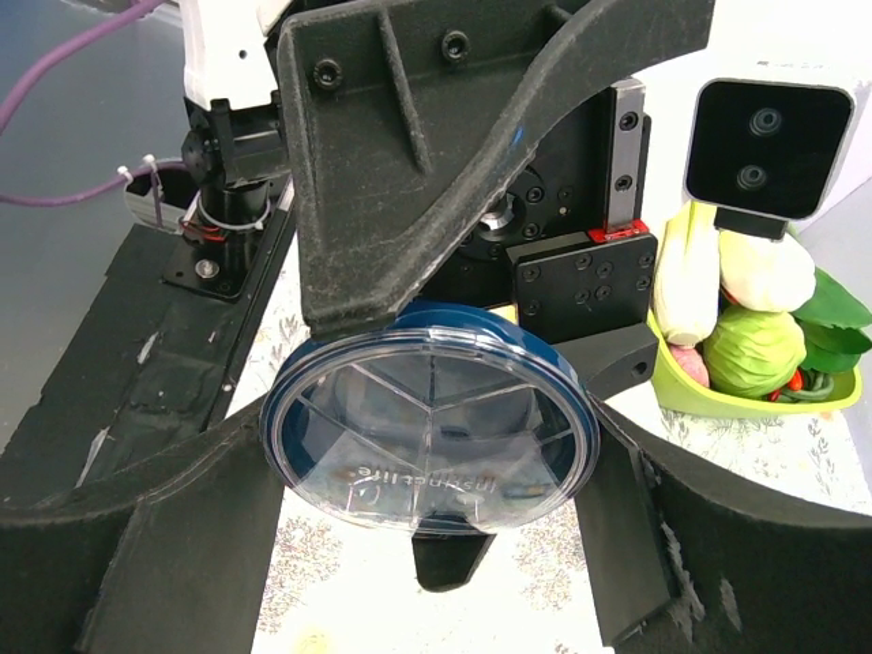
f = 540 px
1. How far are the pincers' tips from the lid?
40 mm
